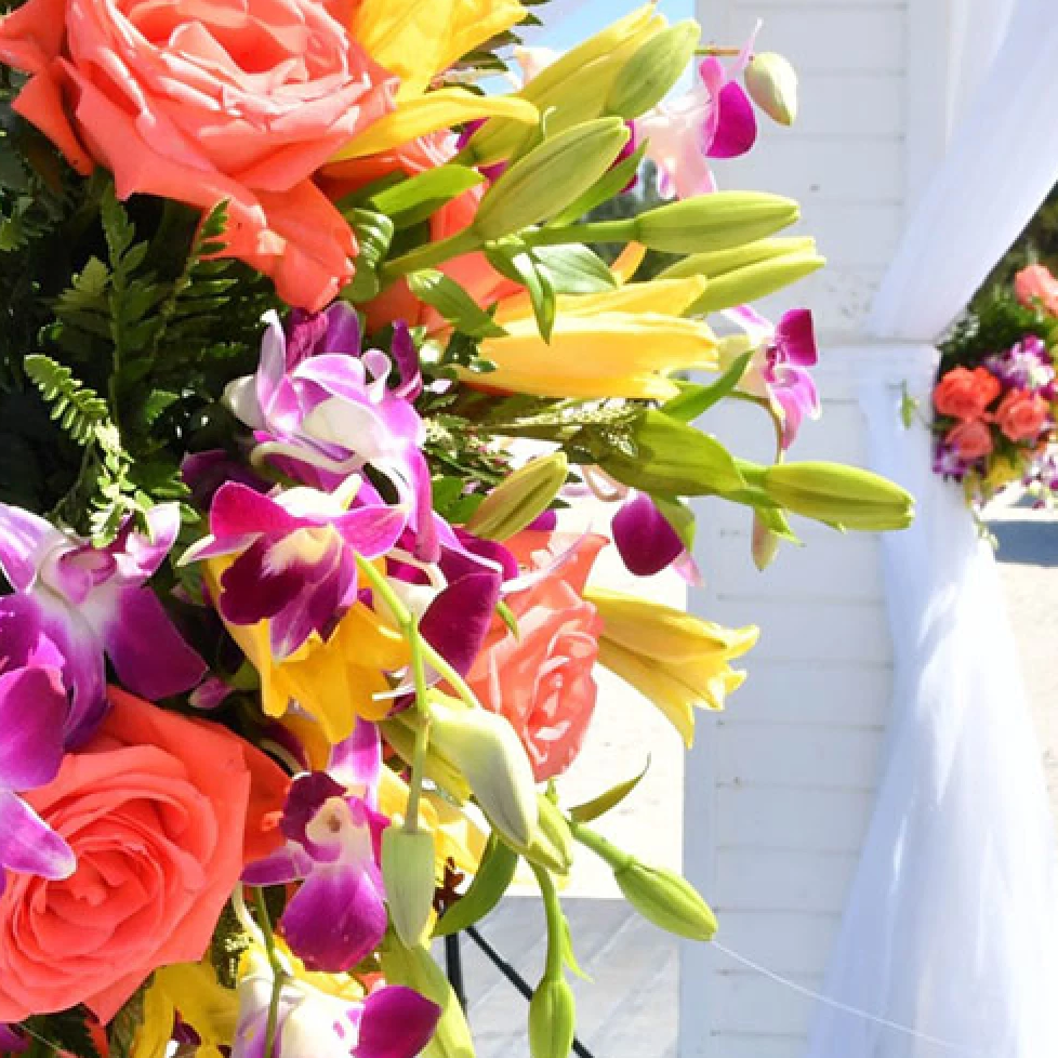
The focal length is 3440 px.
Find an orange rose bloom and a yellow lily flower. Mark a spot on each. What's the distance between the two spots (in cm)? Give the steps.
Orange rose bloom: pixel (200, 90), depth ≈ 102.9 cm
Yellow lily flower: pixel (600, 345), depth ≈ 110.6 cm
Offset across the image ≈ 14.5 cm
Depth offset = 110.6 - 102.9 = 7.7 cm
Straight-line distance = sqrt(offset across the image^2 + depth offset^2) = sqrt(14.5^2 + 7.7^2) = 16.4 cm
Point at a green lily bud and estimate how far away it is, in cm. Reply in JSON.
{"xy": [714, 222], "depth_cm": 111.6}
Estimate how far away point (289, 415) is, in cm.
100.7
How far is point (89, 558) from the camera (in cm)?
100.2
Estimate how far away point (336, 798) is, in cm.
102.5
